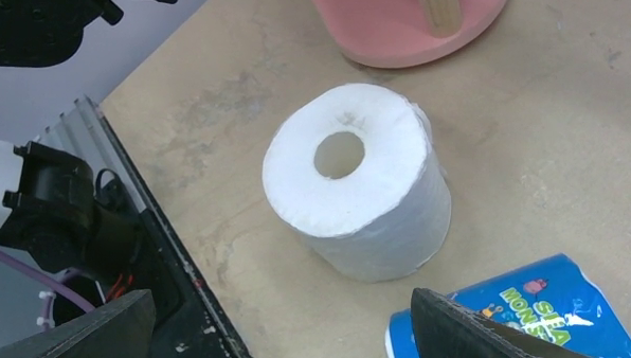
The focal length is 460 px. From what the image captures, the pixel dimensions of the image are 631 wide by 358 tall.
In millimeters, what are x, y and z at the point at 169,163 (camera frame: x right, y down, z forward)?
(-167, -18, 517)

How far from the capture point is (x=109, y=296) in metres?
0.438

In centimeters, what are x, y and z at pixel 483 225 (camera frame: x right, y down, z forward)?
(12.4, 3.4, 34.9)

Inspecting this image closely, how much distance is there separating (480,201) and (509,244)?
3.9 centimetres

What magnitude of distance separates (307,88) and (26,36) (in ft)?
0.989

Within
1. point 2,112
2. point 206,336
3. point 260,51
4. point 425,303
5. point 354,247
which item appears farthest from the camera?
point 2,112

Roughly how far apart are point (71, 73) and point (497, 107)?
554mm

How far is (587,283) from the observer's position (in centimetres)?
21.7

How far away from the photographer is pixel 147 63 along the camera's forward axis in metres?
0.630

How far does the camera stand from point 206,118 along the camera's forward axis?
52.8cm

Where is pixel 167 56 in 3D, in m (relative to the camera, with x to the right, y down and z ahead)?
(-0.204, -0.168, 0.618)

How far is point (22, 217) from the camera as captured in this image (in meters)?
0.337

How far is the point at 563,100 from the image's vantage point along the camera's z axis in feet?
1.211

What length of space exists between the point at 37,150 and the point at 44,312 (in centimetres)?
20.2

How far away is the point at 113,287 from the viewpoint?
1.443 feet

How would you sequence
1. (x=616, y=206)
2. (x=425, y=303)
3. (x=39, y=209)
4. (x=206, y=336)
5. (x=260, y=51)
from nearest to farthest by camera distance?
1. (x=425, y=303)
2. (x=616, y=206)
3. (x=39, y=209)
4. (x=206, y=336)
5. (x=260, y=51)

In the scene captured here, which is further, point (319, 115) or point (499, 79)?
point (499, 79)

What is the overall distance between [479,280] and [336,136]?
0.144 m

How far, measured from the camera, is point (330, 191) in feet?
0.957

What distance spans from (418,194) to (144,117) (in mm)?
416

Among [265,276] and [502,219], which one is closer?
[502,219]

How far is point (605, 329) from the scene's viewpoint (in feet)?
0.656

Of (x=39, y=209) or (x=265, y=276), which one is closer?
(x=39, y=209)
